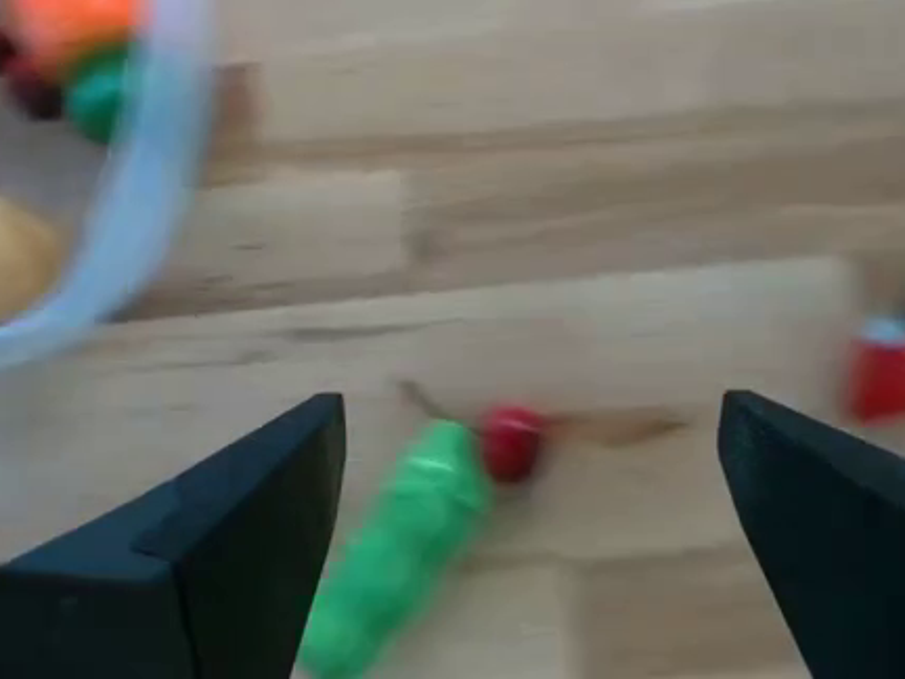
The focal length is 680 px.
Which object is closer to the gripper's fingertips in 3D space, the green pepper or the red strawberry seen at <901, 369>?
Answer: the green pepper
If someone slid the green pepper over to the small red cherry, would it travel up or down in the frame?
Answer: up
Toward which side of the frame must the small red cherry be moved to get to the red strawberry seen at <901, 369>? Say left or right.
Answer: right
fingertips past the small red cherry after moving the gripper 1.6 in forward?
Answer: no
